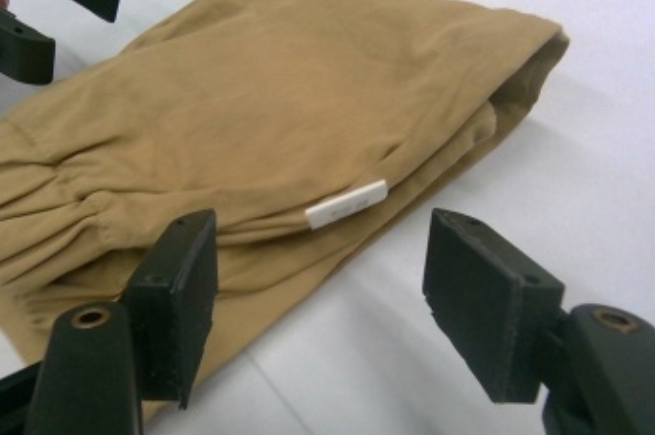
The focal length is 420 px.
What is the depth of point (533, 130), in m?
0.17
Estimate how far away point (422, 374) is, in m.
0.12
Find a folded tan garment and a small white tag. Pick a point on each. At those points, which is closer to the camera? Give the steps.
Folded tan garment: pixel (243, 132), depth ~ 16.4 cm
Small white tag: pixel (346, 205), depth ~ 12.5 cm
Compare the depths: 12.5 < 16.4
Answer: small white tag
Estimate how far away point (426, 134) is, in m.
0.14
